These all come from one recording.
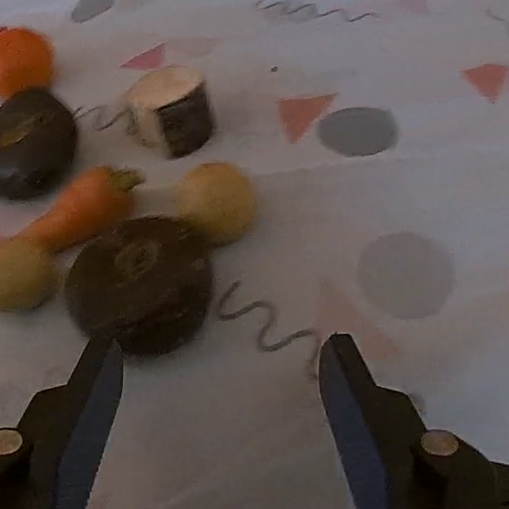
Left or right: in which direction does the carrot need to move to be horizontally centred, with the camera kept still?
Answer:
right
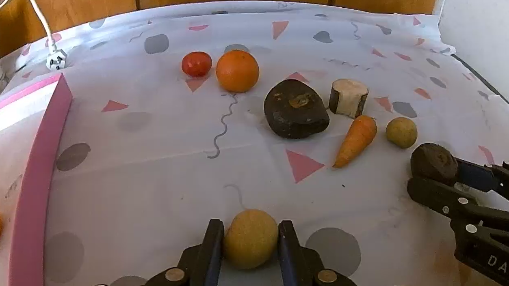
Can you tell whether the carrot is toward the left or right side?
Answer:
right
